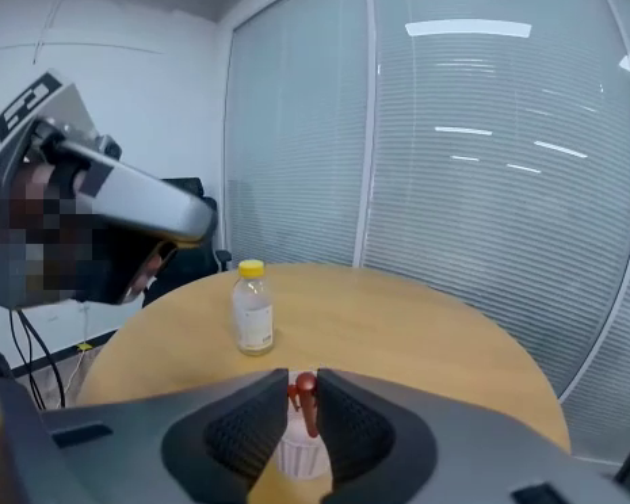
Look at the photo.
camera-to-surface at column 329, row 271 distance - 832 mm
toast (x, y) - not in frame
